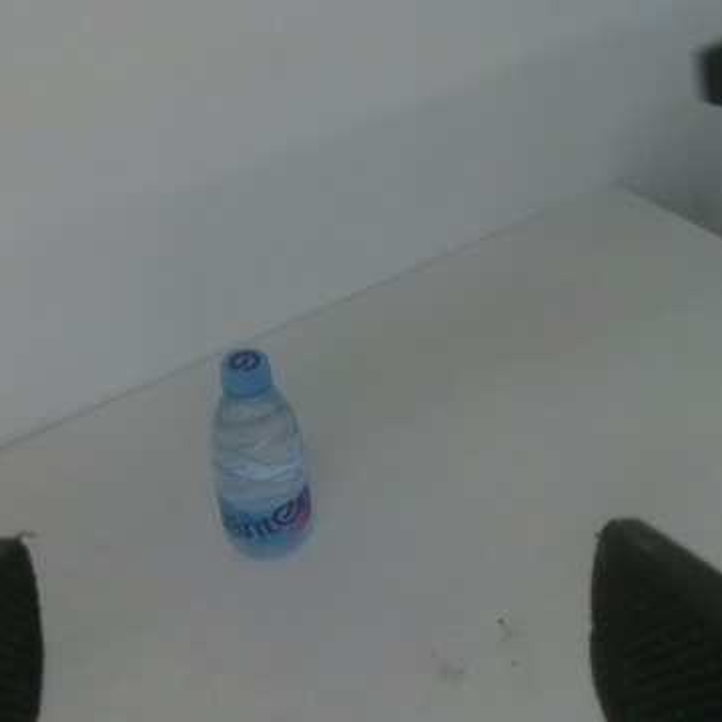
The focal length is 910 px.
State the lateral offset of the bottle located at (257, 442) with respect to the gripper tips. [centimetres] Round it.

That's 2 centimetres left.

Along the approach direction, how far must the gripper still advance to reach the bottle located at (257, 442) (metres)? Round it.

Looks like 0.41 metres.

